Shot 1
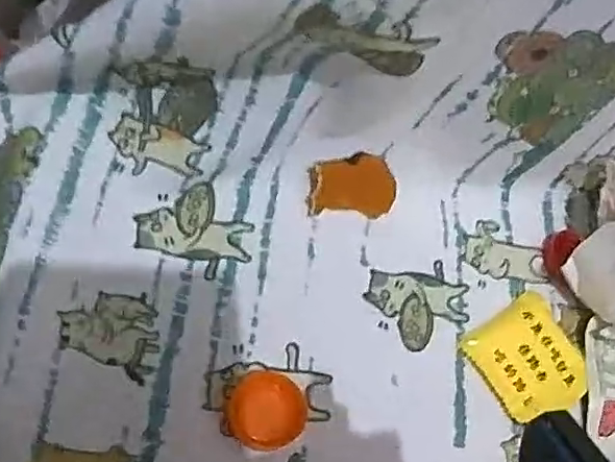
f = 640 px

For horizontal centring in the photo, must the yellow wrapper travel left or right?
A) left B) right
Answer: A
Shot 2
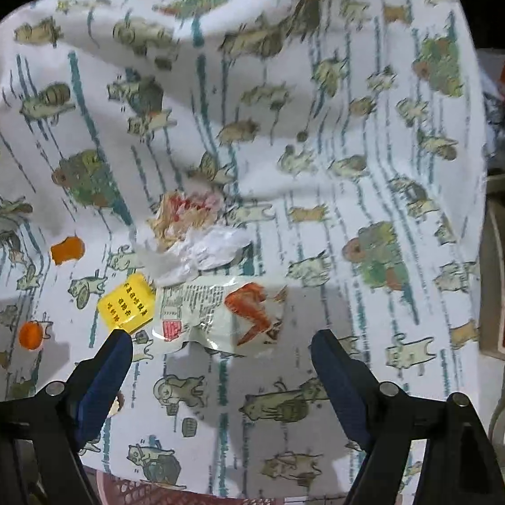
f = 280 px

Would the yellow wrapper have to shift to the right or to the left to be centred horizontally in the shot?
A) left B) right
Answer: B
